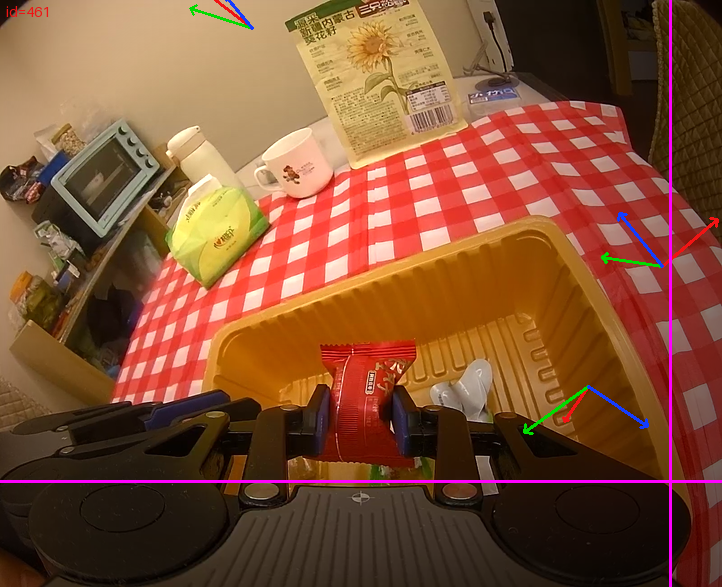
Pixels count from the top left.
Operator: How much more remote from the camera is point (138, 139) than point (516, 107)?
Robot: 600 mm
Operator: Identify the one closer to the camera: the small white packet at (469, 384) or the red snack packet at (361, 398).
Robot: The red snack packet
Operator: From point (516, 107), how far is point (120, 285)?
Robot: 1389 mm
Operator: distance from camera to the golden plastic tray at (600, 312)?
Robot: 146 mm
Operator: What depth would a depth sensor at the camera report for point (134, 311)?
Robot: 1058 mm
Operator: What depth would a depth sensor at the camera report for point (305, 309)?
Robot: 242 mm
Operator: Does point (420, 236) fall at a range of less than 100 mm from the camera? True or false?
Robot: False
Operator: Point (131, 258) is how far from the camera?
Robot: 1098 mm
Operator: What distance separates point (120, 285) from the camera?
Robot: 1094 mm
